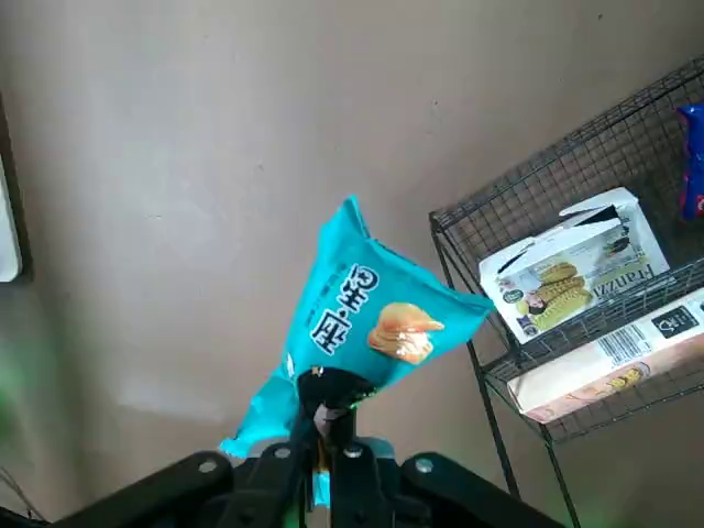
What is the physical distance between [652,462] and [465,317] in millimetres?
588

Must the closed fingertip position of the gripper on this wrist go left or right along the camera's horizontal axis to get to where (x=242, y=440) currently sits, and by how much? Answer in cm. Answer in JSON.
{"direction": "left", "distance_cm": 3.5}

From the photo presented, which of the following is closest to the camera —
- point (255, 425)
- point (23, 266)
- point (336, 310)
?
point (336, 310)

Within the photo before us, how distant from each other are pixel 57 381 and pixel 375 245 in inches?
28.15

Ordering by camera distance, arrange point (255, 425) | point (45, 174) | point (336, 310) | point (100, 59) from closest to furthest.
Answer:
point (336, 310), point (255, 425), point (100, 59), point (45, 174)

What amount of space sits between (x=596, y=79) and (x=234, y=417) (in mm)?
603

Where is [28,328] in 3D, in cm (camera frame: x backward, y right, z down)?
(-62.0, -47.7, 9.2)

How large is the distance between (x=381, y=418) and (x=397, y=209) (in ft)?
0.952

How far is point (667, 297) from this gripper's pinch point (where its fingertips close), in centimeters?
26.4

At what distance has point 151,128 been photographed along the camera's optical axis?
18.70 inches

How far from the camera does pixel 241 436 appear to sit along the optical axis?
16.8 cm

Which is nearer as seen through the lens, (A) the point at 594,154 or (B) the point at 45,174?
(A) the point at 594,154

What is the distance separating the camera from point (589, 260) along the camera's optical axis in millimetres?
394

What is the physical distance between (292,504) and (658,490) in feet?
2.176

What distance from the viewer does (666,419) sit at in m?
0.514

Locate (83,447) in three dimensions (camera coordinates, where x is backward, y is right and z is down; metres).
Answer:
(-0.700, -0.448, 0.301)

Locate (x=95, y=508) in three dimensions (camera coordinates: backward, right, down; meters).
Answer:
(-0.088, -0.054, 0.050)

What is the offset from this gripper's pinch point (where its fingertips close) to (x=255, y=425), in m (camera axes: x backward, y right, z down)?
(-0.009, -0.029, 0.007)

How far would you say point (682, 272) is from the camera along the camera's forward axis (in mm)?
351

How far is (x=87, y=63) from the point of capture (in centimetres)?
45.9

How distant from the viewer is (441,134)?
430 mm

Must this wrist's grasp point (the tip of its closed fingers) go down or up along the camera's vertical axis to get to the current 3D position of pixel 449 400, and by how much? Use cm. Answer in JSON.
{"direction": "down", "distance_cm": 11.9}

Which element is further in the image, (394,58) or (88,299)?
(88,299)

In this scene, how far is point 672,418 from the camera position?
1.681ft

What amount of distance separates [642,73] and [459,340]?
1.288 feet

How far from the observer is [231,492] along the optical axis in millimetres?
92
